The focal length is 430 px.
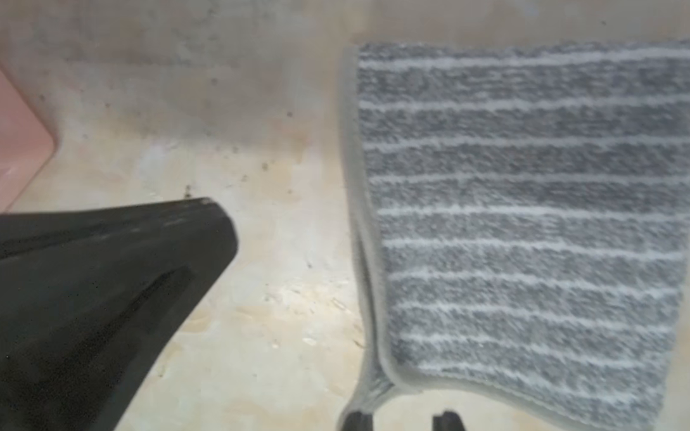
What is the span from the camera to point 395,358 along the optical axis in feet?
0.621

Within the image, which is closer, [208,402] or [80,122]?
[80,122]

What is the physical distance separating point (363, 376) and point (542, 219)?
0.370ft

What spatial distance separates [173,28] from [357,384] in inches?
6.91

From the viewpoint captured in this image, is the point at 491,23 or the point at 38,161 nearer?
the point at 491,23

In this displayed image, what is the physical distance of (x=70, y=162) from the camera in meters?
0.242

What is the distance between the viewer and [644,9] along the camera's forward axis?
127mm

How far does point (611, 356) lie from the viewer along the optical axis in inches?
6.14

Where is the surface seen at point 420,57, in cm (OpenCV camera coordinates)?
(2.7, -5.2, 14.5)

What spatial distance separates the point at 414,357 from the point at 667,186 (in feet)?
0.384

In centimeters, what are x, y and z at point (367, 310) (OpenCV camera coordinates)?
(1.2, 3.7, 18.8)

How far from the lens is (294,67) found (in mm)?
182

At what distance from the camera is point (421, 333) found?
0.180 metres

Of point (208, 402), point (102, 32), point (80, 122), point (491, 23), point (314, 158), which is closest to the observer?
point (491, 23)

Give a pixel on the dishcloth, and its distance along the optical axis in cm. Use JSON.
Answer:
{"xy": [527, 227], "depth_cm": 14.7}

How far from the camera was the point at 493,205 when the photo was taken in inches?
5.85

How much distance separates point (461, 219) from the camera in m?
0.154

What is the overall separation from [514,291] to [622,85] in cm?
7.9
